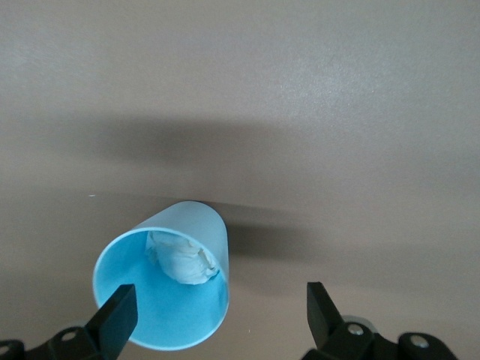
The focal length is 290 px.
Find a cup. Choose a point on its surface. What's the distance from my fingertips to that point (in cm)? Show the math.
Where the fingertips would meet: pixel (222, 286), depth ≈ 16.4 cm
Cup: pixel (181, 314), depth ≈ 18.8 cm
Ahead = object depth - fingertip depth = 18.8 - 16.4 = 2.4 cm
Right of the fingertips ≈ -2.9 cm
Down from the fingertips ≈ 2.7 cm
Straight-line distance = √(ahead² + right² + down²) = √(2.4² + (-2.9)² + 2.7²) = 4.6 cm
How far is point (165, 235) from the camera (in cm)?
21.2
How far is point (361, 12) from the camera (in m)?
0.193
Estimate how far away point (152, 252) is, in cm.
21.8
